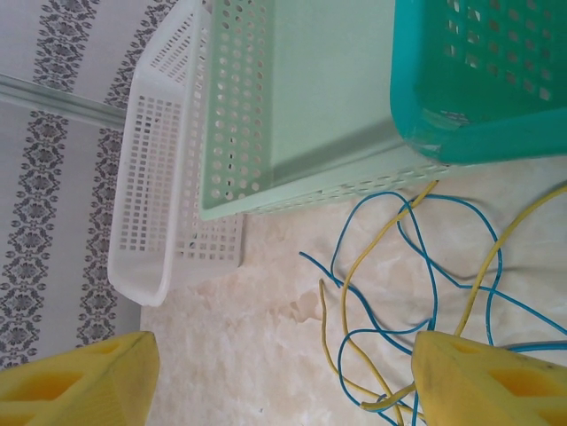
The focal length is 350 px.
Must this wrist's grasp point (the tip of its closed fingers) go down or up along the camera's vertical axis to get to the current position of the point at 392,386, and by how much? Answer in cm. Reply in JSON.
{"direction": "down", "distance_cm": 8.4}

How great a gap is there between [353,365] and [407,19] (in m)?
0.237

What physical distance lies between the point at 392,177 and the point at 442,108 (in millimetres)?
90

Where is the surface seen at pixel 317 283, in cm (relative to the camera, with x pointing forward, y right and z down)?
(31.6, 3.1, 6.0)

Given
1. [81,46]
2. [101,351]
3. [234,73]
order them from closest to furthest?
1. [101,351]
2. [234,73]
3. [81,46]

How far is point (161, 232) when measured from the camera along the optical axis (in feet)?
1.832

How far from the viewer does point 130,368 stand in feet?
0.261

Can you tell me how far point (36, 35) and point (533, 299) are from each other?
78.2 cm

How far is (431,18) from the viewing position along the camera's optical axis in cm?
14.1

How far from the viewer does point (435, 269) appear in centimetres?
23.1

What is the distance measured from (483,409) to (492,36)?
162mm

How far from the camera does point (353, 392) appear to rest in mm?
269

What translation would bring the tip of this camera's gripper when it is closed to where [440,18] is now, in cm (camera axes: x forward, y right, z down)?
(5.0, 6.5, -11.8)

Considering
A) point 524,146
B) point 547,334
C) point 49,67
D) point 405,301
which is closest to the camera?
point 524,146

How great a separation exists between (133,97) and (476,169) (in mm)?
520

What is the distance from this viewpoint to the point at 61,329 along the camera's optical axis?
0.677 metres

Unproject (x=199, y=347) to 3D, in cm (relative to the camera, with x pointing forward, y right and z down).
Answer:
(48.5, -11.7, 18.2)

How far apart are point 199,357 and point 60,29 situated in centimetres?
58.4

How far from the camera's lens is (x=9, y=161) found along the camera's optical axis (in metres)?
0.686

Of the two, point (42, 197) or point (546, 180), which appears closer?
point (546, 180)

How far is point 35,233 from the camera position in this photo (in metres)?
0.688

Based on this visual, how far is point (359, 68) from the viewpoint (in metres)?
0.305

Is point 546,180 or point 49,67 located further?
point 49,67

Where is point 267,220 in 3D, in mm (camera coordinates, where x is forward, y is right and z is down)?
(393, -19, 4)

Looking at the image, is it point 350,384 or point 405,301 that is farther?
point 350,384

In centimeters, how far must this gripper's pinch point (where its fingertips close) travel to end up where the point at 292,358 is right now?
25.7

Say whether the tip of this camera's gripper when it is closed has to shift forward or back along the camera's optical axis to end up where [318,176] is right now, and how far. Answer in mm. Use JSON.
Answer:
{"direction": "forward", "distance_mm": 116}
